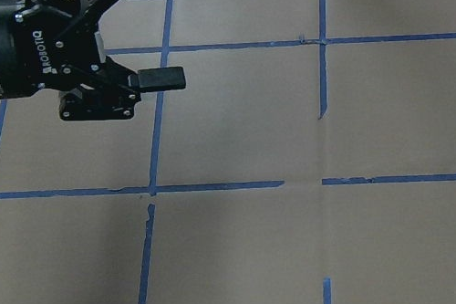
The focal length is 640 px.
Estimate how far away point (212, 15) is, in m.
1.014
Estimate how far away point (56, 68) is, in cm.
48.4
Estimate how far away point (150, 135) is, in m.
0.934
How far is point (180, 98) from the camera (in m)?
0.953
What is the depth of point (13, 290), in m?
0.844
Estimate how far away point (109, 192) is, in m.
0.900
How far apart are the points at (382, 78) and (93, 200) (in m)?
0.453
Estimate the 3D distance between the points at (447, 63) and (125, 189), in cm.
50.4
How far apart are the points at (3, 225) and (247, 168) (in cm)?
34.6
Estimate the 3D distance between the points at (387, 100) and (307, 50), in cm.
15.0
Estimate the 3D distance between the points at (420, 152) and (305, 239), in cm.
20.7
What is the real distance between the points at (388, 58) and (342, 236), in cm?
29.3
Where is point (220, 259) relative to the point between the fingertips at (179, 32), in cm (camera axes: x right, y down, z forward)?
-1.7, 21.5, 34.3
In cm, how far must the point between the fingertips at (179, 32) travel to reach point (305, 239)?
41.0
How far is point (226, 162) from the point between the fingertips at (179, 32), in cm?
41.2
